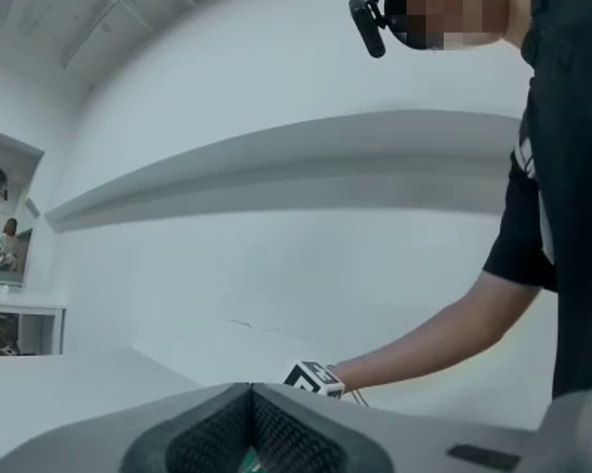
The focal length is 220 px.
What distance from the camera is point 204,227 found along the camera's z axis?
0.736 metres

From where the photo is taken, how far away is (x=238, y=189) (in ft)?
2.409

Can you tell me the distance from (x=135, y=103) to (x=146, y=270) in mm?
931

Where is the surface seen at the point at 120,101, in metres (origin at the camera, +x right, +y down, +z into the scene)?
(-1.045, -0.921, 1.064)

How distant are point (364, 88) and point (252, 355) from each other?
739mm

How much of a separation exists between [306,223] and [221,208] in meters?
0.304

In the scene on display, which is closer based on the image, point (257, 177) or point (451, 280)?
point (451, 280)

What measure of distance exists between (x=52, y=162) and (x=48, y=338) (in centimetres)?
171.1

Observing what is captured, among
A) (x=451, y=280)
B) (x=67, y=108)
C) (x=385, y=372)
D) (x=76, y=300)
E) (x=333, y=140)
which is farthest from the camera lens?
(x=67, y=108)

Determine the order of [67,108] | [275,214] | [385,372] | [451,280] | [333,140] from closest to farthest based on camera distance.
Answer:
[385,372] < [451,280] < [333,140] < [275,214] < [67,108]

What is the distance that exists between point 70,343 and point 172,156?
1.432 m

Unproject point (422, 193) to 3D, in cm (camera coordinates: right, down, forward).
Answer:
(32.2, -11.4, 56.1)

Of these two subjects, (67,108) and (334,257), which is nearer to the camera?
(334,257)

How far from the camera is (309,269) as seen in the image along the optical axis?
1.933 feet

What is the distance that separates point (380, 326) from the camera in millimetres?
498

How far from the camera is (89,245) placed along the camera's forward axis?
1.012 metres

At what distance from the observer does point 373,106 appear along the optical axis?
475 mm

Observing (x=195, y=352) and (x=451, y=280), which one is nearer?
(x=451, y=280)

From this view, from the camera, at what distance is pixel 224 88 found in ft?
2.196

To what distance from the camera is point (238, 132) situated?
0.576 metres

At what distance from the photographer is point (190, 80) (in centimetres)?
77.9

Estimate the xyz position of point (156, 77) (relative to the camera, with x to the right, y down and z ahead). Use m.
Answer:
(-0.686, -0.891, 0.941)

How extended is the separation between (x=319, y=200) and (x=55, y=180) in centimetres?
235.1
